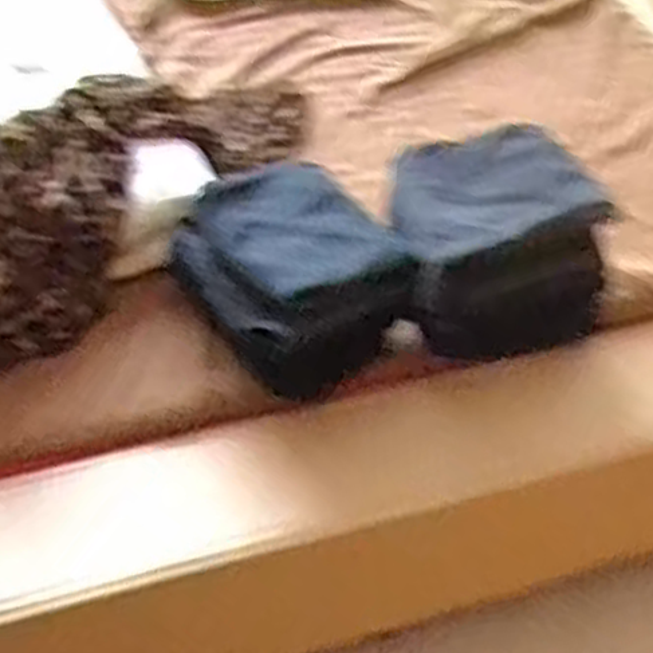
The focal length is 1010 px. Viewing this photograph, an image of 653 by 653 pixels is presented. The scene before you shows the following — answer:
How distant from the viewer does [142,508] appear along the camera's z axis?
1.345 m

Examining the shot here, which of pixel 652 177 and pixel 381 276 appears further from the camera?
pixel 652 177

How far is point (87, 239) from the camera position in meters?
1.334

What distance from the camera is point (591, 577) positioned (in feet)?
5.563

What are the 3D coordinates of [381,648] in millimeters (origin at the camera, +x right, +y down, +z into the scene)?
(85, 504, 1613)

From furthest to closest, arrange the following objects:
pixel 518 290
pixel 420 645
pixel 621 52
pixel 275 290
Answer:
pixel 621 52 > pixel 420 645 > pixel 518 290 > pixel 275 290

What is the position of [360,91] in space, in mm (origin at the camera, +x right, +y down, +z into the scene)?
(59, -411, 1772)

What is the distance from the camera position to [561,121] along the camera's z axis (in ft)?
5.721

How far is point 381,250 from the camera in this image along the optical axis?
1.238 m

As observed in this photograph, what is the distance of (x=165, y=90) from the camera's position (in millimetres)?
1609

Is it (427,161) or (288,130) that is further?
(288,130)

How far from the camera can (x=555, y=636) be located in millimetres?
1709

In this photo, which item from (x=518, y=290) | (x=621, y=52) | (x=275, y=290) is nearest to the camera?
(x=275, y=290)

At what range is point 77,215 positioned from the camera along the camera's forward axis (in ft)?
4.506

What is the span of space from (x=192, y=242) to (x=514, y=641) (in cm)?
87.5

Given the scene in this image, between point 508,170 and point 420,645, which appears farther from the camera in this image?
point 420,645

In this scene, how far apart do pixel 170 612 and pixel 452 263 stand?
640mm

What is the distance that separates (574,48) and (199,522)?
111.9cm

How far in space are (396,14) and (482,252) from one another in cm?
88.3

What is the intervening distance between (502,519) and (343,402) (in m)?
0.395

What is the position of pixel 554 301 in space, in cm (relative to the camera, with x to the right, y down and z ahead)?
(29.5, -3.3, 133.5)

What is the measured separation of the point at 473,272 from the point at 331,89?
634 millimetres

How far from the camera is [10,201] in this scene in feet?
4.286
